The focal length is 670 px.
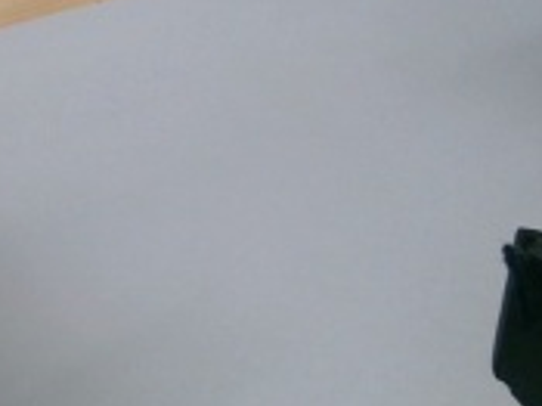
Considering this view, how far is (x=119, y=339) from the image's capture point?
259 millimetres

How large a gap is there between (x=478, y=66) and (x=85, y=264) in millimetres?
306

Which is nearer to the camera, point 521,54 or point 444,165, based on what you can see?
point 444,165

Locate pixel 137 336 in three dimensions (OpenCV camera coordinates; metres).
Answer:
(-0.053, 0.053, 0.262)

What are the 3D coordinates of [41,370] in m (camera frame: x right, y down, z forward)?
(-0.086, 0.063, 0.240)

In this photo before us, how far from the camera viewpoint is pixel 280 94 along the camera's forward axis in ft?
1.331

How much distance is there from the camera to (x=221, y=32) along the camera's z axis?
0.443 metres

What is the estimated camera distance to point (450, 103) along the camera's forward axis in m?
0.434

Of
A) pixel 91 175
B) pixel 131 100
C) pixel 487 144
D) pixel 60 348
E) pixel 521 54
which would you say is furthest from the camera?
pixel 521 54

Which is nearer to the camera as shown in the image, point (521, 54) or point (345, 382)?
point (345, 382)

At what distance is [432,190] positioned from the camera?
370 mm

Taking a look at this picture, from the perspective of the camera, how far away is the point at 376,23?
1.609ft

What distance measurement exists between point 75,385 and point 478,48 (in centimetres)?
36.9

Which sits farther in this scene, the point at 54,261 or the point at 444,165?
the point at 444,165

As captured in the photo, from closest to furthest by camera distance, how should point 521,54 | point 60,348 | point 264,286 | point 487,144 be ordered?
point 60,348 < point 264,286 < point 487,144 < point 521,54

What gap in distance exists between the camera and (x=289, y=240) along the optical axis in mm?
320

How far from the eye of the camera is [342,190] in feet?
1.163

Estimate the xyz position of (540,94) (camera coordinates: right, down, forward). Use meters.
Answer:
(0.162, -0.067, 0.462)

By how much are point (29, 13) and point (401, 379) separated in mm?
343

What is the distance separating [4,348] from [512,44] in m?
0.403

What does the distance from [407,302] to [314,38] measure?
0.216m

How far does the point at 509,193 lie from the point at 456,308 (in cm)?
9.5

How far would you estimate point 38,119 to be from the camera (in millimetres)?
343
